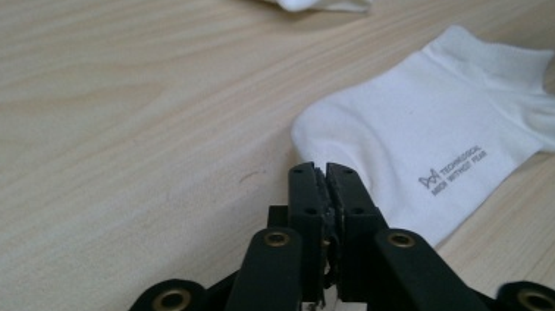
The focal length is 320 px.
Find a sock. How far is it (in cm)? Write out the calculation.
Pixel: (436, 131)
Edges: (396, 65), (491, 192)
Size in the image = √((491 - 396)² + (192 - 65)²) = 159 px
Physical size ≈ 8.3 cm
Depth = focal length · physical size / size in the image = 320 · 8.3 / 159 = 16.7 cm
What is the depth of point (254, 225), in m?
0.123
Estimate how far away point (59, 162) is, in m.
0.120
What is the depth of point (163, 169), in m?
0.127
